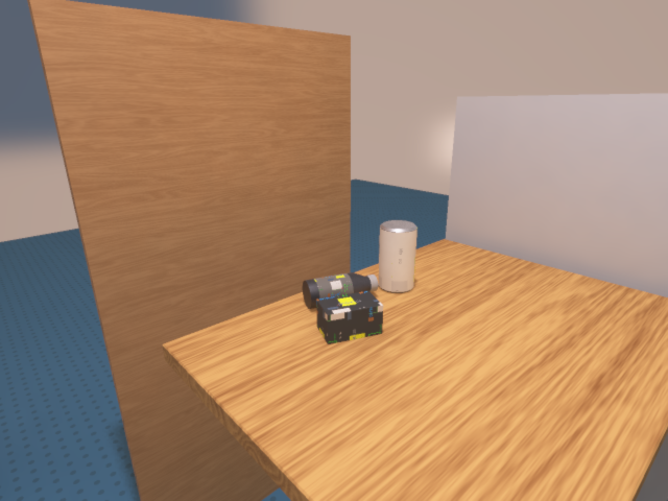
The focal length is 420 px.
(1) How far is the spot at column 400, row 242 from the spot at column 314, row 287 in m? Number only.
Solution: 0.168
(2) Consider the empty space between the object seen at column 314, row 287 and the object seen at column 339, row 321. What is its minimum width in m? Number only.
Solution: 0.045
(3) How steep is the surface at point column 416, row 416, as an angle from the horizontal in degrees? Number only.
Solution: 0
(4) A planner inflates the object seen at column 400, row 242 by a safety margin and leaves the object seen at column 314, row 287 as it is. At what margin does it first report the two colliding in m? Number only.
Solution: 0.021
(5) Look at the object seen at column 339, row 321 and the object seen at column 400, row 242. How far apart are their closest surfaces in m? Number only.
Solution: 0.101
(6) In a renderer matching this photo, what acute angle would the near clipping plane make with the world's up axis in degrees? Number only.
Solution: 20
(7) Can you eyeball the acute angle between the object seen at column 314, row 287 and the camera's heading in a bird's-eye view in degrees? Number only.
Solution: 69
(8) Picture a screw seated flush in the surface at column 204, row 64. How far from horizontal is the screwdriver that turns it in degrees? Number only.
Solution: 0
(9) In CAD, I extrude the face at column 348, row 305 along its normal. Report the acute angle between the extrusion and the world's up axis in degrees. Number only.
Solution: 1
